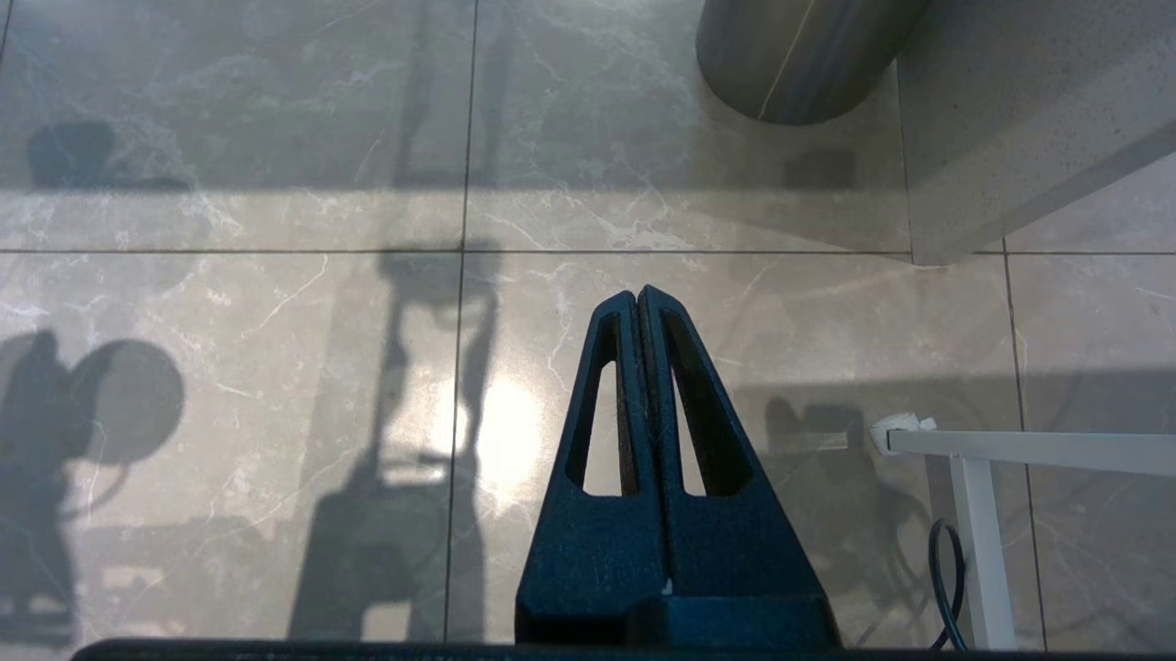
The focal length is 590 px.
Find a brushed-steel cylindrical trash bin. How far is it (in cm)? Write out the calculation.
Pixel: (794, 53)
Opposite edges: (699, 62), (889, 62)
Span in the image = 889 - 699 = 190 px
Physical span ≈ 19.6 cm
Depth = focal length × physical span / span in the image = 590 × 19.6 / 190 = 60.9 cm
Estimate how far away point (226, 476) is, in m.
0.64
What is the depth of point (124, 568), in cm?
62.7
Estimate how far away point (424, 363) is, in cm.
64.6
